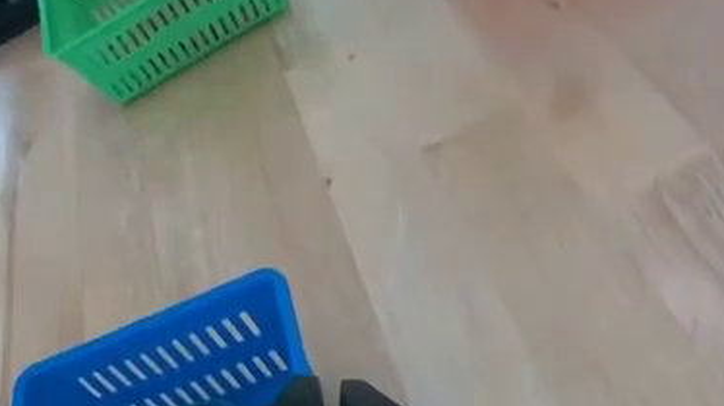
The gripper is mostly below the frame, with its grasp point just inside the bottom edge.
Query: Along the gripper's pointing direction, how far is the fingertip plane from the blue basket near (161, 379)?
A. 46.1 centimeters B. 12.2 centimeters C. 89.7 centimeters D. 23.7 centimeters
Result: B
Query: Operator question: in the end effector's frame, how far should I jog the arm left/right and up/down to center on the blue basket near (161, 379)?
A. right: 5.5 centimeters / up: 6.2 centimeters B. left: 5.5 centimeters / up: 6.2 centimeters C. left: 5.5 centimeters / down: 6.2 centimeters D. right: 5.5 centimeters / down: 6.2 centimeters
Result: C
